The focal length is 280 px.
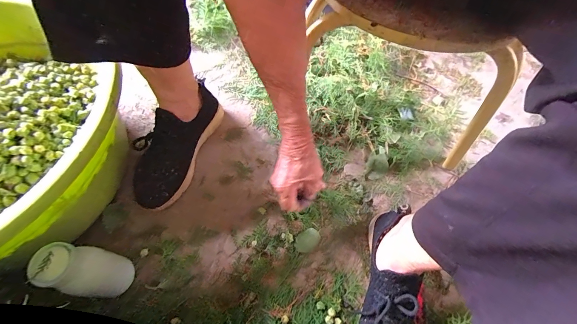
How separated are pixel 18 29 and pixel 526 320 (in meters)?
0.740

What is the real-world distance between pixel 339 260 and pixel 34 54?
622 mm

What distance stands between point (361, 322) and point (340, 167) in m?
0.249

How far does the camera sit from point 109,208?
1.463ft

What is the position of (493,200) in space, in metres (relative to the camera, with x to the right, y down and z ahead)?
(0.156, 0.030, 0.216)

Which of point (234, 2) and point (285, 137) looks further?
point (285, 137)

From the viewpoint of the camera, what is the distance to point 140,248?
1.431 ft

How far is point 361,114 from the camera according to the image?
0.529 m

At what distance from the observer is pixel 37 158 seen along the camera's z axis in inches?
14.26

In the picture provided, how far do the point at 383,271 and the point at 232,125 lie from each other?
0.369 meters

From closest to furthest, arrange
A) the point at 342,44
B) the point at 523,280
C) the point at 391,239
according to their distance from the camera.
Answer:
the point at 523,280, the point at 391,239, the point at 342,44

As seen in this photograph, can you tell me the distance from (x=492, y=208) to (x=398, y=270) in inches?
6.72

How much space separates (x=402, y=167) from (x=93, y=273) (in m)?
0.489

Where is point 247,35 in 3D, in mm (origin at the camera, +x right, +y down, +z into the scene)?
(-42, -130, 291)

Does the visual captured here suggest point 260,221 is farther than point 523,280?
Yes

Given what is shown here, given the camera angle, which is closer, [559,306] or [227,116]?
[559,306]

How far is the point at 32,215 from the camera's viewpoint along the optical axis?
0.906 ft

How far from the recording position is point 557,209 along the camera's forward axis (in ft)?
0.559

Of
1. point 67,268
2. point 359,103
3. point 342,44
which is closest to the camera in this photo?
point 67,268

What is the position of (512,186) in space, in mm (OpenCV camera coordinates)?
(157, 17, 199)

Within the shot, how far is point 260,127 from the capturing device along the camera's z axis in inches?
21.73

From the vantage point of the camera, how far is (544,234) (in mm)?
183

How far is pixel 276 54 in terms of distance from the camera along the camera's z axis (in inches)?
11.98
